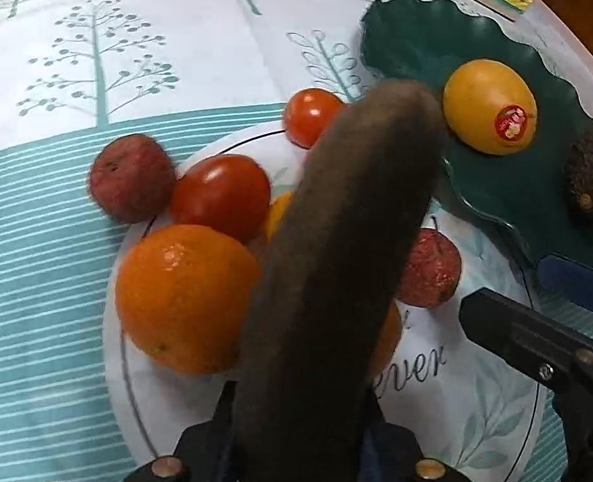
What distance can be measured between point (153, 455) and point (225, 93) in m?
0.162

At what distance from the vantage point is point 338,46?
0.228 m

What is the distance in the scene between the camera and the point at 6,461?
9.0 centimetres

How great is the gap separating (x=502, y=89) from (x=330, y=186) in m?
0.153

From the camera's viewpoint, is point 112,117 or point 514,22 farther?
point 514,22

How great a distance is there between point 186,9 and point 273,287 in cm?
21.6

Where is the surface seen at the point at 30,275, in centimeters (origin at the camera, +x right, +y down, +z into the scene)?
(-9.9, 0.9, 12.2)

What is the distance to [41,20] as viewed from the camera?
18.4 cm

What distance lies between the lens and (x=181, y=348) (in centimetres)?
9.9

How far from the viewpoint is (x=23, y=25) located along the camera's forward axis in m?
0.179

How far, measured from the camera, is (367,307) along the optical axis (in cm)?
7.9

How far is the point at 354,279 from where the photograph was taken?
3.04 inches

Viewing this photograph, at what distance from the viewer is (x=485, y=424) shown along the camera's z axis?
143 mm

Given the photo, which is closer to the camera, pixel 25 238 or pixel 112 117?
pixel 25 238

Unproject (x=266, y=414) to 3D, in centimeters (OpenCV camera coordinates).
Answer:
(-0.7, 3.8, 8.1)

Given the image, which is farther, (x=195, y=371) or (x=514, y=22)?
(x=514, y=22)

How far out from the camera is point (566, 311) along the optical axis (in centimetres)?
18.6

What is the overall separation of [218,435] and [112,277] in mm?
73

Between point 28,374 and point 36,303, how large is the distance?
0.026 metres

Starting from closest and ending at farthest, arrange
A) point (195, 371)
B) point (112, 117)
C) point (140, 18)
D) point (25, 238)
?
point (195, 371) < point (25, 238) < point (112, 117) < point (140, 18)

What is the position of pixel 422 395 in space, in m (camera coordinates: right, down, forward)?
(0.050, 0.060, 0.141)

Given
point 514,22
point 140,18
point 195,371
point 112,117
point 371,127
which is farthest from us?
point 514,22
